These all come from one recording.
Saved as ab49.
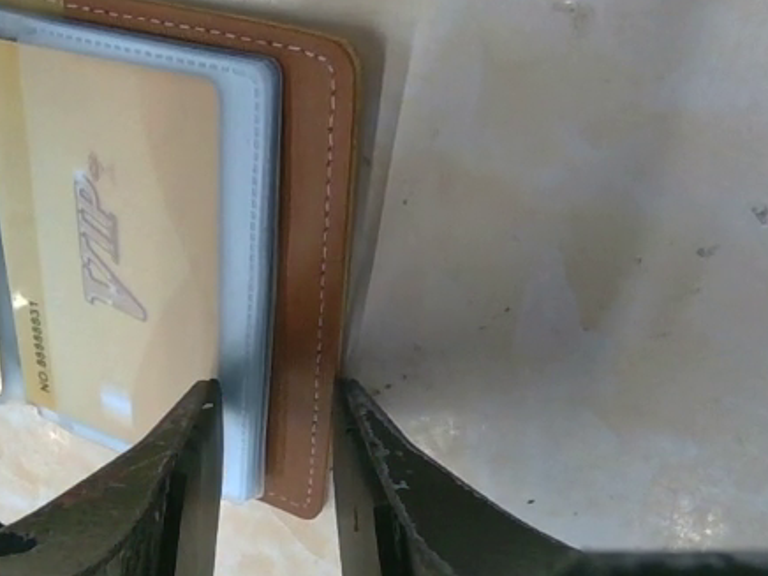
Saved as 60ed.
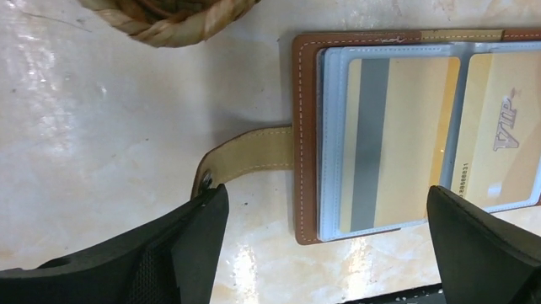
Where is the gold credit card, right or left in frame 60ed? right
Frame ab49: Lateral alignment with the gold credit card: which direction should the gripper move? left
